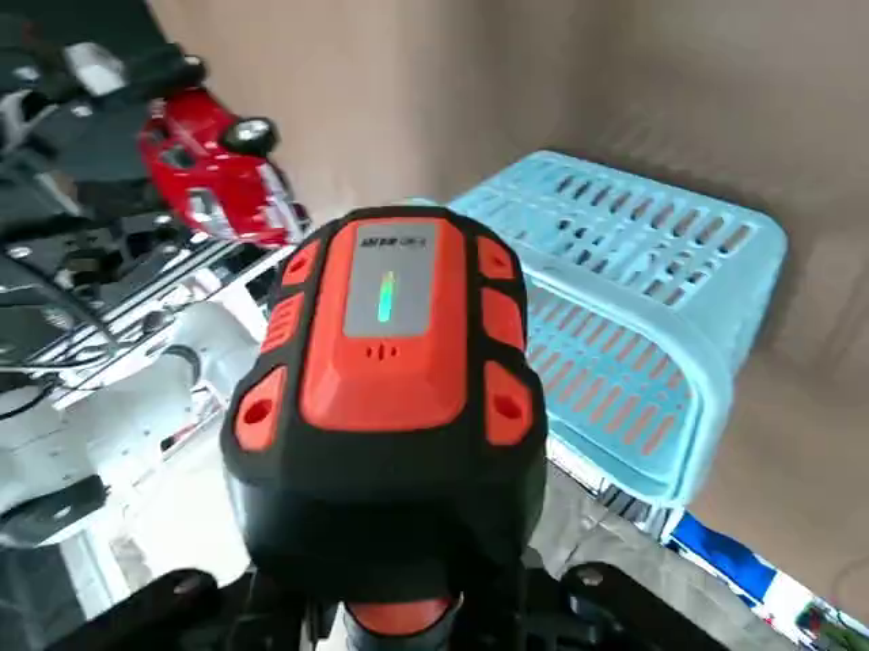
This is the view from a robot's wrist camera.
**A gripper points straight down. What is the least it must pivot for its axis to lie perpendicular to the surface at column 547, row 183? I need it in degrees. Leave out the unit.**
89

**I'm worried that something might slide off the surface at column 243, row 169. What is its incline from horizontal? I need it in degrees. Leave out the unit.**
47

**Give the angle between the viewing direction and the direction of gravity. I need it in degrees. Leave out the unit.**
69

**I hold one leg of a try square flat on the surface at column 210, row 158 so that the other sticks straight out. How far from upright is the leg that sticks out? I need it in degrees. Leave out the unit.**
31

